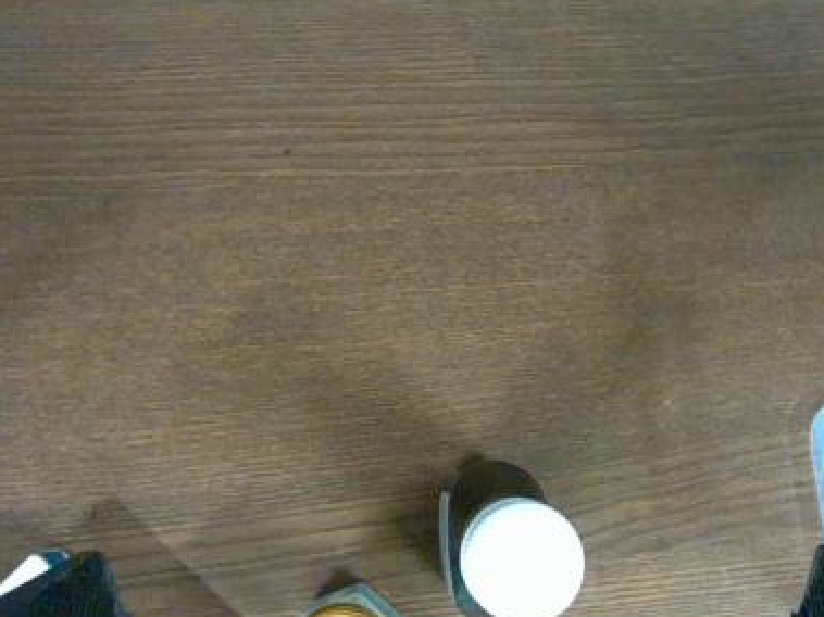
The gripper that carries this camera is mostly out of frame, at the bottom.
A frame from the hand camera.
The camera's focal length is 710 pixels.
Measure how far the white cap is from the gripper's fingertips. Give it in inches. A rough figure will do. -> 3 in.
